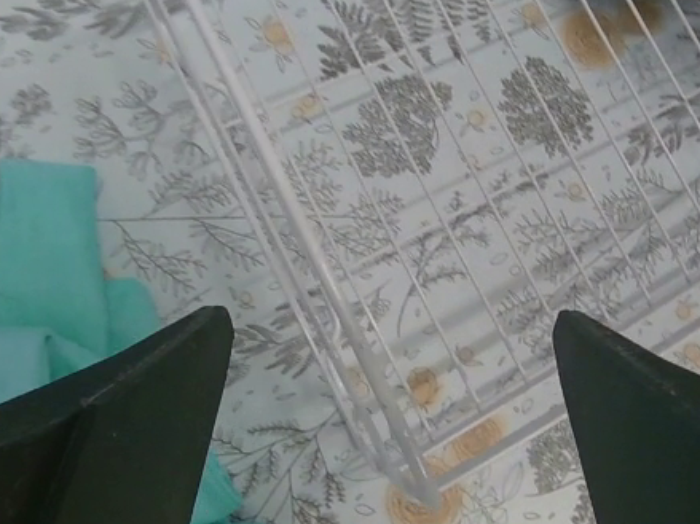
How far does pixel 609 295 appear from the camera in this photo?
35.1 cm

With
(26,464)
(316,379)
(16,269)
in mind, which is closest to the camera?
(26,464)

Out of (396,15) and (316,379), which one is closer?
(316,379)

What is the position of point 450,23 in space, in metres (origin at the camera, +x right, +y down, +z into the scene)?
(0.059, -0.140, 0.359)

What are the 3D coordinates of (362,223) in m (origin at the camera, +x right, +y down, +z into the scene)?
(0.007, -0.021, 0.338)

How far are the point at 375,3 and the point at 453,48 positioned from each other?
2.06 inches

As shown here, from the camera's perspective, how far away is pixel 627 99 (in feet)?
1.220

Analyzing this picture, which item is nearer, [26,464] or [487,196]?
[26,464]

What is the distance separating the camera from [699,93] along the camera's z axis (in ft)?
1.237

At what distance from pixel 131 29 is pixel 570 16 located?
257 millimetres

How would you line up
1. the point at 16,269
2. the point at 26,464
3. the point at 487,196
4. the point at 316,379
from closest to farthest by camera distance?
the point at 26,464, the point at 16,269, the point at 316,379, the point at 487,196

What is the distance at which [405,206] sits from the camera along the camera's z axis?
0.343 meters

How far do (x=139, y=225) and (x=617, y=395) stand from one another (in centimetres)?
26.9

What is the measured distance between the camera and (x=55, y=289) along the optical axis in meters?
0.287

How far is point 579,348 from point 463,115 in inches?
9.82

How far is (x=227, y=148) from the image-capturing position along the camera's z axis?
13.12 inches

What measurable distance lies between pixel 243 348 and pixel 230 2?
19.0 centimetres

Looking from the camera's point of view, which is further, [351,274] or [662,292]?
[662,292]

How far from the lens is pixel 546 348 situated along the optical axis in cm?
34.1

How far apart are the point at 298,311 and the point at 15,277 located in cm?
12.9

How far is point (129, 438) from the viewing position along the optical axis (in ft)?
0.325

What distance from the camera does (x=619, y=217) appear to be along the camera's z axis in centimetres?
35.9

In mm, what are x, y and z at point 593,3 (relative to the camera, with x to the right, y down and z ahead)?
(154, -163, 379)
